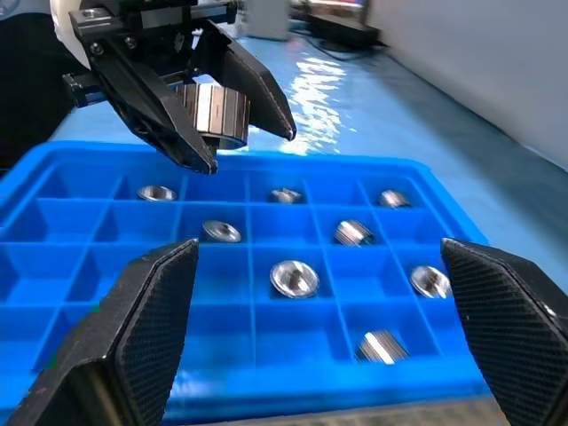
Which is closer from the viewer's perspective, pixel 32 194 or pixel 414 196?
pixel 32 194

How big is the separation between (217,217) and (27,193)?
0.447ft

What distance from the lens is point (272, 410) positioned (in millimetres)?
146

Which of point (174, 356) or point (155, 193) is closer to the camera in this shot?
point (174, 356)

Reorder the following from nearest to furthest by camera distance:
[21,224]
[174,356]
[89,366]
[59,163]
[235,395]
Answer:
[89,366]
[174,356]
[235,395]
[21,224]
[59,163]

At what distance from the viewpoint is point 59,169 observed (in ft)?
0.92

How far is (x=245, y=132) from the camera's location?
149 mm

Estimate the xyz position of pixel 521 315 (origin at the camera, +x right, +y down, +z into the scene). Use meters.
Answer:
(0.049, 0.021, 0.069)

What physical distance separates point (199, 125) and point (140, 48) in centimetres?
5.7

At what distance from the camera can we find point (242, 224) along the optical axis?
0.27 meters

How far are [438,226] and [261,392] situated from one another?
0.655 ft

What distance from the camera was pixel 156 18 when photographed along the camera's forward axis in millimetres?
150

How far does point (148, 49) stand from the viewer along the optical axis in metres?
0.16

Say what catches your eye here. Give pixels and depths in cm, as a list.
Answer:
- metal roller (219, 114): 13.5 cm

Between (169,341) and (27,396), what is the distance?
28 mm

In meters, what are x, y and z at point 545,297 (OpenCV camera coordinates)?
(0.052, 0.016, 0.067)

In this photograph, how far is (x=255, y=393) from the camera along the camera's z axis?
0.14 m

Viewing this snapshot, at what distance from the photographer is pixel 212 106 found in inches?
5.27
